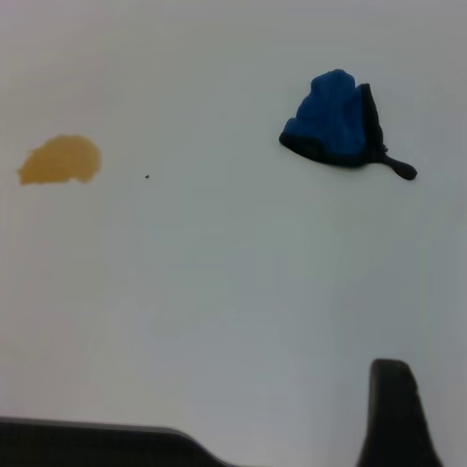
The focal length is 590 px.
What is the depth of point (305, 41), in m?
0.699
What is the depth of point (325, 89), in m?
0.618
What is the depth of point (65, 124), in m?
0.638
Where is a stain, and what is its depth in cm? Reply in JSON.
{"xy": [69, 156], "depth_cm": 61.4}
